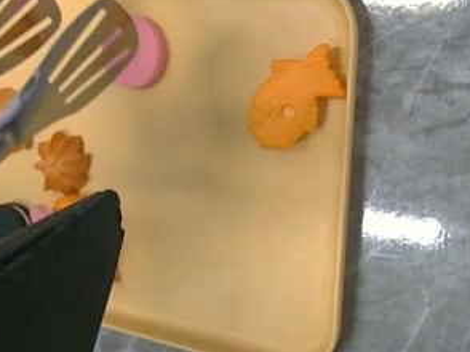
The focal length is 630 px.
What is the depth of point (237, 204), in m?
0.36
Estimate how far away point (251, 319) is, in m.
0.36
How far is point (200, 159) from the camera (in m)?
0.37
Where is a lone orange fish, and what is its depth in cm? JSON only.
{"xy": [294, 104], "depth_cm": 32.6}
